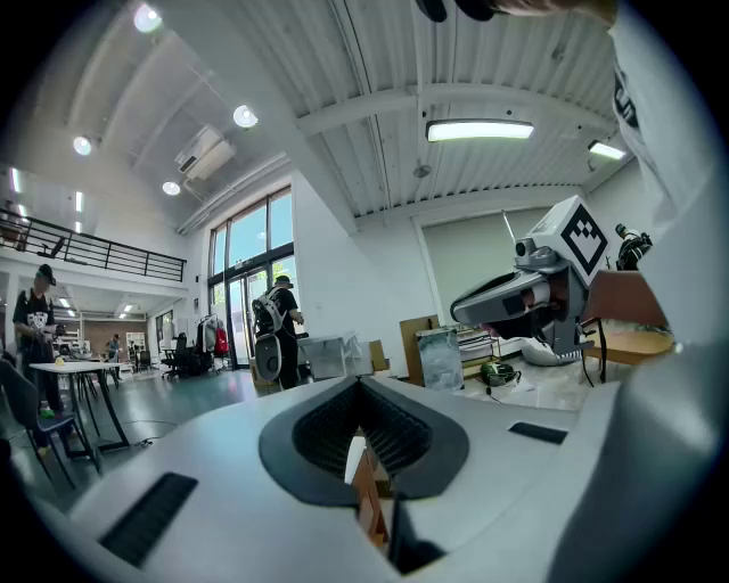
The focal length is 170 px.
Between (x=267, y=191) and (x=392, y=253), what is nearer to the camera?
(x=392, y=253)

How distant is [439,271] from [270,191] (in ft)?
15.025

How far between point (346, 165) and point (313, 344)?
2357mm

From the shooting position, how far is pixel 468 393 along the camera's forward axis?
1723 millimetres

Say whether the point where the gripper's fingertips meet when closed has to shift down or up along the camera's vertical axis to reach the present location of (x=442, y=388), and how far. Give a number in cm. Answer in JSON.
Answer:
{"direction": "down", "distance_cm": 119.1}

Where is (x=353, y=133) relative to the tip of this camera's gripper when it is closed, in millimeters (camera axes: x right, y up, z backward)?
(-98, 1628, -1237)

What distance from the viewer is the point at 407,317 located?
2.673m

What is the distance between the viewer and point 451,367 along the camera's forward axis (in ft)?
6.341

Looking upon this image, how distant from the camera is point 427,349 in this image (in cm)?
202.4

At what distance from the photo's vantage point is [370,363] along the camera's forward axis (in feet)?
8.576

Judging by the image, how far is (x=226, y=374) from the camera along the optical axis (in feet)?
10.964

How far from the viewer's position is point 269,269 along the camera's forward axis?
3649mm

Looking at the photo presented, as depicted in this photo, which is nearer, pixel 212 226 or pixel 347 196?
pixel 347 196

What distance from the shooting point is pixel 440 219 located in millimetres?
2686

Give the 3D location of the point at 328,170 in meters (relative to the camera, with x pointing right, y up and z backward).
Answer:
(-0.388, 1.388, -1.696)

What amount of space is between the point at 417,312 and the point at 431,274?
64.5 centimetres

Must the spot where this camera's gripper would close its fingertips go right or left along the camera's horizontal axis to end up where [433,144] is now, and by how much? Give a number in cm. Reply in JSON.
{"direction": "right", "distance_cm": 81.4}

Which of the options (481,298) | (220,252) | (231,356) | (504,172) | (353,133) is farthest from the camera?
(220,252)

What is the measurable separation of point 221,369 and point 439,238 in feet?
18.987

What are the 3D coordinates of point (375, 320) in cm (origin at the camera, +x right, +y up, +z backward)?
(20.3, -46.7, -276.8)

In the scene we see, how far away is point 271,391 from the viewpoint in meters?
2.233

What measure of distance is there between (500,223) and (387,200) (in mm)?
2163

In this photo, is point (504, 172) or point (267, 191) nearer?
point (504, 172)

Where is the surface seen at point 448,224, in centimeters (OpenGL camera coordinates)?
(152.6, 120.3, -277.4)

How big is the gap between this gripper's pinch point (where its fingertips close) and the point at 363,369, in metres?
2.718

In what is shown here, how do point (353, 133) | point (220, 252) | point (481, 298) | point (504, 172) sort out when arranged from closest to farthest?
point (481, 298) < point (353, 133) < point (504, 172) < point (220, 252)

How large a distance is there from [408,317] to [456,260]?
1.276 metres
